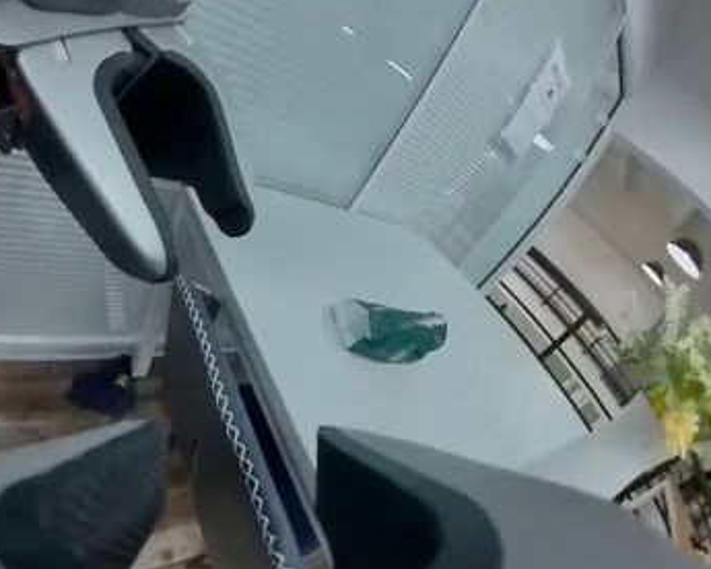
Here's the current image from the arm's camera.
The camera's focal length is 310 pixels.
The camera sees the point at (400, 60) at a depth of 75.0 centimeters.
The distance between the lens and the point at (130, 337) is 88.1 centimeters.
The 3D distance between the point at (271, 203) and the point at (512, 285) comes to 328.2 centimeters.
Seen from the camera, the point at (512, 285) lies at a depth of 339.7 centimeters.
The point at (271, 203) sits 69.4 centimeters from the camera.
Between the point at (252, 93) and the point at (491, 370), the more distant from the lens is the point at (491, 370).
